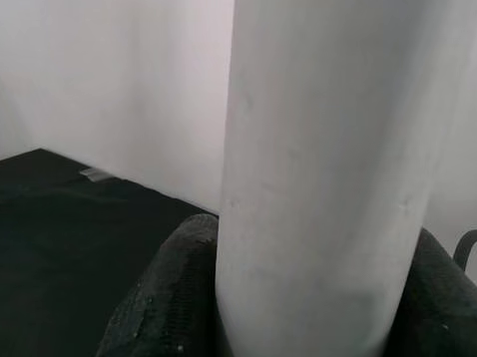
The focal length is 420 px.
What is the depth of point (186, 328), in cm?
6.0
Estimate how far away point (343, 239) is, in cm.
5.6
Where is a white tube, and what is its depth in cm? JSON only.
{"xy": [351, 34], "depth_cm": 5.2}
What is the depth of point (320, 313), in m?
0.06
